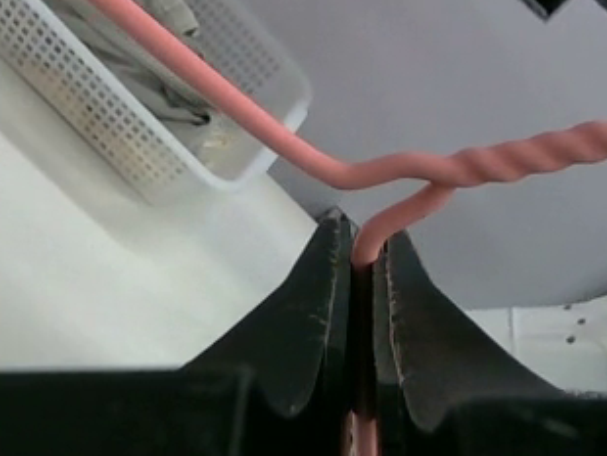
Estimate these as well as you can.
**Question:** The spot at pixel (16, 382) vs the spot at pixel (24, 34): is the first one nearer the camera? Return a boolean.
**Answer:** True

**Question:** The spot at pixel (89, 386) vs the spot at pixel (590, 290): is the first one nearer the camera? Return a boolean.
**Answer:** True

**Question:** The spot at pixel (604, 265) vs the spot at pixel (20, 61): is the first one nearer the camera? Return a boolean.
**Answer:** False

